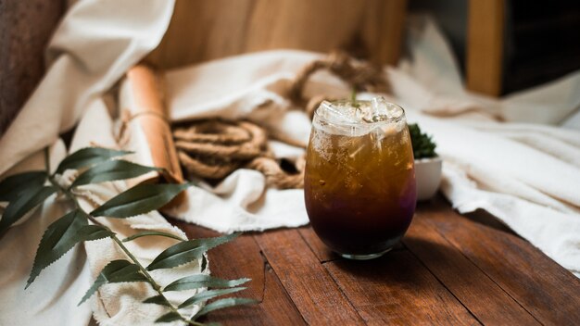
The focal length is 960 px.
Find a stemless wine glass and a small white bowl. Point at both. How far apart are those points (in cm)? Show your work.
Stemless wine glass: at (359, 177), depth: about 71.8 cm
Small white bowl: at (427, 177), depth: about 83.5 cm
Gap across the image: about 6.7 cm
Depth gap = 83.5 - 71.8 = 11.7 cm
Total distance = sqrt(gap across the image^2 + depth gap^2) = sqrt(6.7^2 + 11.7^2) = 13.5 cm
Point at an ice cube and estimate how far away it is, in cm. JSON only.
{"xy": [337, 112], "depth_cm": 72.8}
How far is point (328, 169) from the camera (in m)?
0.73
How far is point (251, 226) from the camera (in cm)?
81.5
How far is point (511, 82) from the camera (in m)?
1.10
